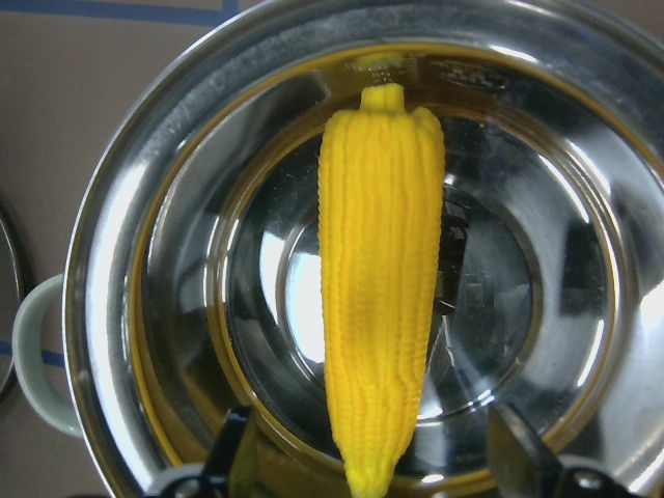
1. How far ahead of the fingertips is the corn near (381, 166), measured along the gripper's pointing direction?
1.0 inches
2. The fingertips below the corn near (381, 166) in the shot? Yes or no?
Yes
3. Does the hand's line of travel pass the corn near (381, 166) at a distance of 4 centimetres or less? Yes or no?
No
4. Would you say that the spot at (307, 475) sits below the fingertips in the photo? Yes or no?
Yes
